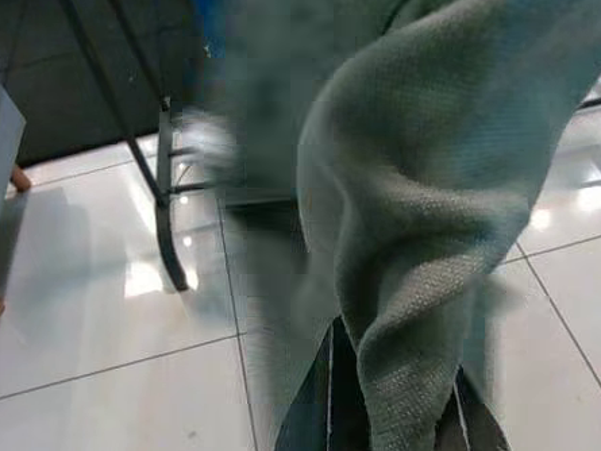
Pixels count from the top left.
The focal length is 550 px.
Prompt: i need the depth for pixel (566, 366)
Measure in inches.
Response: 32.0 in

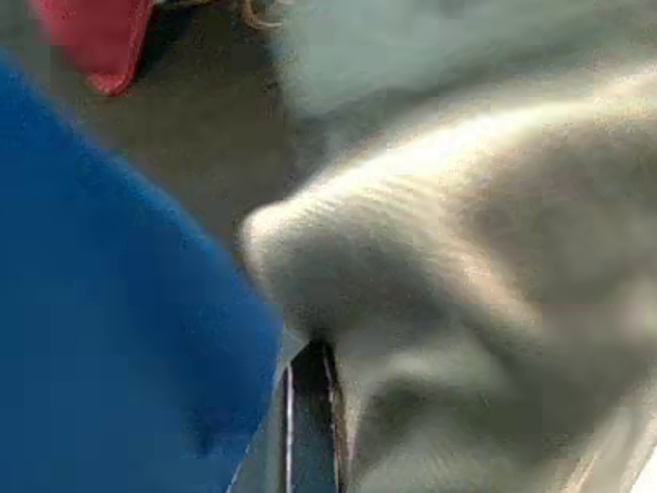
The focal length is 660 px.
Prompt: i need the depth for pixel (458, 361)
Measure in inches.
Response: 2.6 in

